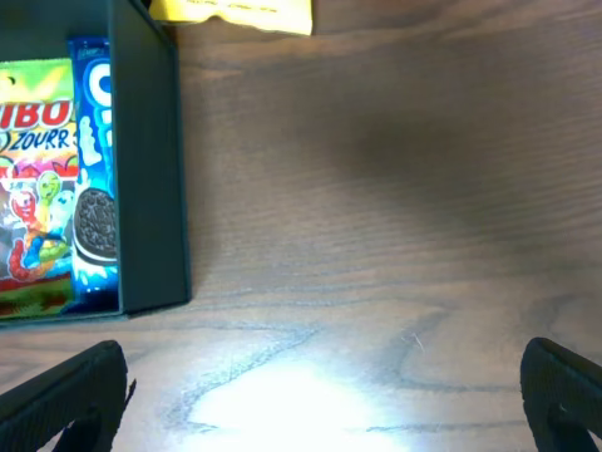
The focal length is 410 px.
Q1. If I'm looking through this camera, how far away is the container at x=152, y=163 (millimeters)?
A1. Approximately 241 millimeters.

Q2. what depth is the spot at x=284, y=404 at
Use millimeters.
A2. The camera is 260 millimeters from the spot at x=284, y=404.

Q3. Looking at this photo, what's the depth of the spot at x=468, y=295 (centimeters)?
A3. 25.4 centimeters from the camera.

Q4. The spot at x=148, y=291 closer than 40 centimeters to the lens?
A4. Yes.

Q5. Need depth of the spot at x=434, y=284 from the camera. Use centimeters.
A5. Somewhere near 25.7 centimeters.

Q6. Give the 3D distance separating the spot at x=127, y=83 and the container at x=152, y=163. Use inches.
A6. I'd say 1.8 inches.

